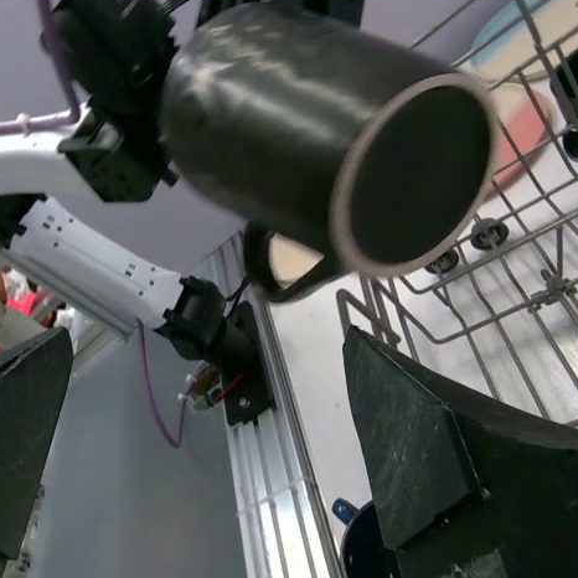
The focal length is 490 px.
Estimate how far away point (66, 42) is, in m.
0.27
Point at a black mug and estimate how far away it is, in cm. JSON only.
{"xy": [341, 138], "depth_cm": 10.3}
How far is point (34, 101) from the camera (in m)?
0.71
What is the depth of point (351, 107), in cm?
10.3
